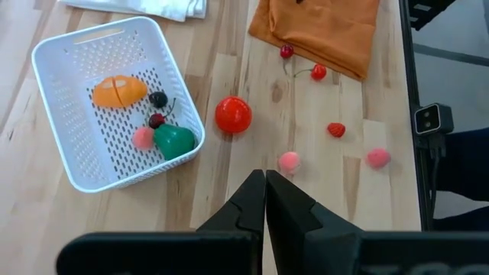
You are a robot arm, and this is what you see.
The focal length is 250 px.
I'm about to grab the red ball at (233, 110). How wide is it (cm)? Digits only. 5.3
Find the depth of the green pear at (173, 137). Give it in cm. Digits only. 32.5
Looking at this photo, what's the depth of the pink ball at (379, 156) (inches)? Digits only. 15.4
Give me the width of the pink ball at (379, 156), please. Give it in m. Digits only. 0.034
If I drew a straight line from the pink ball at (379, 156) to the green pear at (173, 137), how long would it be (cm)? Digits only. 31.6
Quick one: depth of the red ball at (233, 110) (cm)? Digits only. 35.2
